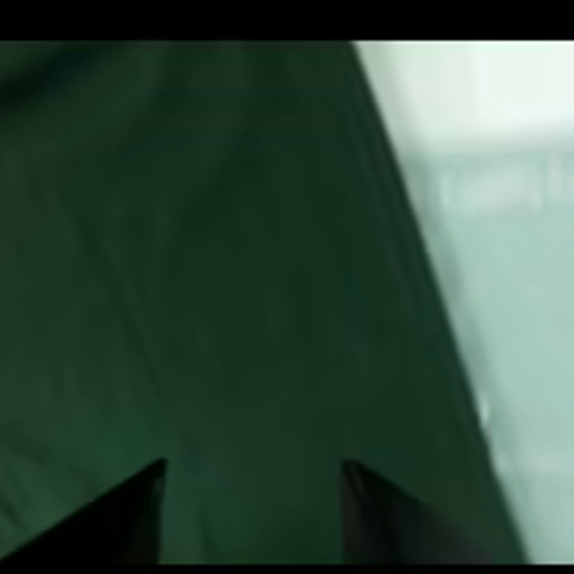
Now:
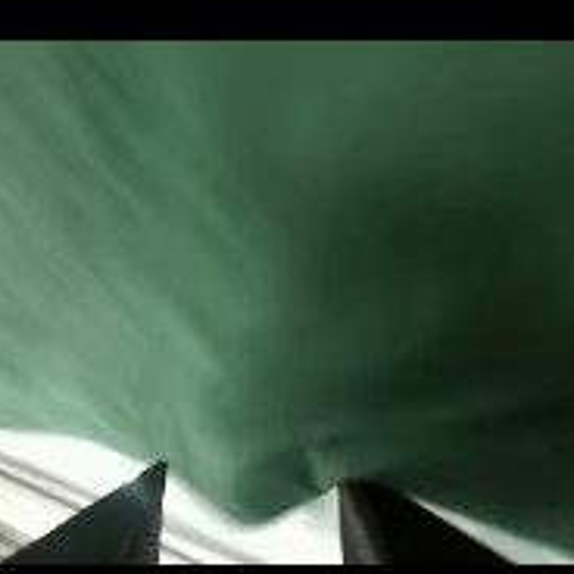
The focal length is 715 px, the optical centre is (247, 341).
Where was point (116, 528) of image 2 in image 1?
on the gripper
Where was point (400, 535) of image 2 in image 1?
on the gripper
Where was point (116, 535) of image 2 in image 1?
on the gripper
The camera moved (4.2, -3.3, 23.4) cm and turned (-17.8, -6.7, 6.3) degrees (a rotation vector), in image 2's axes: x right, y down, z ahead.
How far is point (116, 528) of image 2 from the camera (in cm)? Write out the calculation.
In image 1: it moves with the camera, so can't triangulate
Depth by eye ≈ 14.7 cm
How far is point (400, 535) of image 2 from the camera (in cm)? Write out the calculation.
In image 1: it moves with the camera, so can't triangulate
Depth by eye ≈ 14.8 cm
